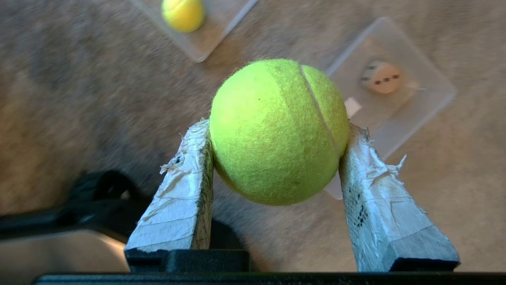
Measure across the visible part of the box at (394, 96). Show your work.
True span ~ 18.4 cm
Endpoints: (349, 46), (421, 126)
Span in the image = sqrt((421 - 349)**2 + (126 - 46)**2) = 108 px
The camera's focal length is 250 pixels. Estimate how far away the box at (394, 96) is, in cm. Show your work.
Depth = focal length * true span / span in the image = 250 * 18.4 / 108 = 42.6 cm
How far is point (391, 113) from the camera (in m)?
0.489
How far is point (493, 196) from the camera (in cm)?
53.5
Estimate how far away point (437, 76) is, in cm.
41.7
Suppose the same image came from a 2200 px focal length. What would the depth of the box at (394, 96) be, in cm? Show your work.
Depth = focal length * true span / span in the image = 2200 * 18.4 / 108 = 374.8 cm
